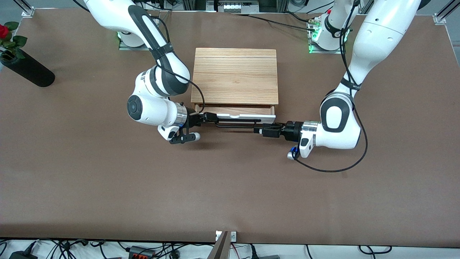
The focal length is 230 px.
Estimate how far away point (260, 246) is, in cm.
95.8
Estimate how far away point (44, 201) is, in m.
1.012
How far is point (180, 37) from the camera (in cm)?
128.9
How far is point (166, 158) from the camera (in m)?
1.074
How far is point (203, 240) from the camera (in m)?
0.964
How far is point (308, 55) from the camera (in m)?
1.249
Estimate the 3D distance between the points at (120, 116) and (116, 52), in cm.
37.7
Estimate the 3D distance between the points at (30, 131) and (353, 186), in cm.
151.5
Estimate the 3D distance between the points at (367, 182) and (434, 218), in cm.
29.4
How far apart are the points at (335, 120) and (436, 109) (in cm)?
81.2
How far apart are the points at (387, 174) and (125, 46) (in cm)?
144.6
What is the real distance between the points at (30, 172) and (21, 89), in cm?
45.4
